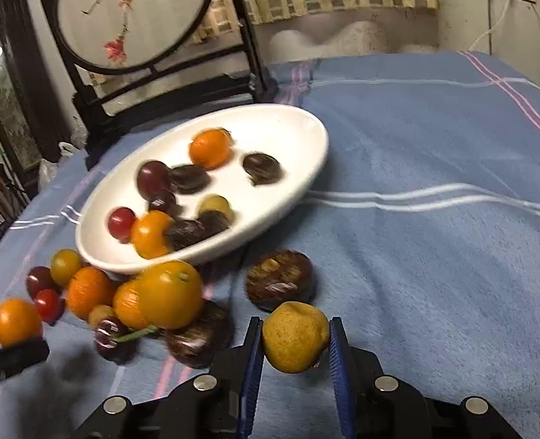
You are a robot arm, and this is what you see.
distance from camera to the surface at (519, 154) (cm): 21
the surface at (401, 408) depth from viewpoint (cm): 6
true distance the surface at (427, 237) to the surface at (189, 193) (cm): 21
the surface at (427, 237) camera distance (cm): 18
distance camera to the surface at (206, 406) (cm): 7
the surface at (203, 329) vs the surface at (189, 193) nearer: surface at (203, 329)
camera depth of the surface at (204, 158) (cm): 29
